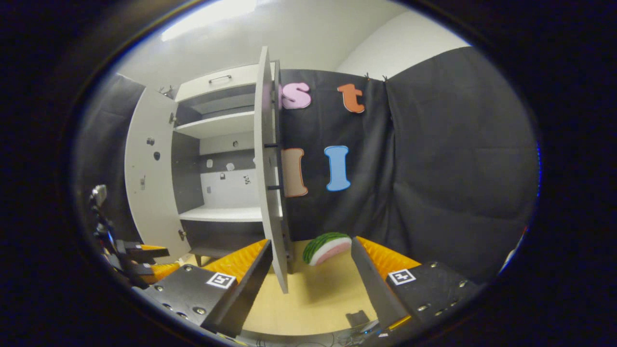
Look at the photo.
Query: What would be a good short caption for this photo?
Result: A robot gripper reaches toward a watermelon-like slice near an open white cabinet.
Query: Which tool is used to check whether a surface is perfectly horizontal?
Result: A spirit level is used to check whether a surface is horizontal.
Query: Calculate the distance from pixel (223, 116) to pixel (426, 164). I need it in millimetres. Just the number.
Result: 1107
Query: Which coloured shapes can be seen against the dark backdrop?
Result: Pink S, orange-red T, beige I, blue I
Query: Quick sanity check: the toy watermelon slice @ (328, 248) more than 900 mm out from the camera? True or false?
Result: False.
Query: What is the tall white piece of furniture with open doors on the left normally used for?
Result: Storing things
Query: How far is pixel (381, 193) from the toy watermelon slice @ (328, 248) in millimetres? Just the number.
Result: 582
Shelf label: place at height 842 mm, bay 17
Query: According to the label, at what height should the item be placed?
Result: The item should be placed at a height of 842 mm.
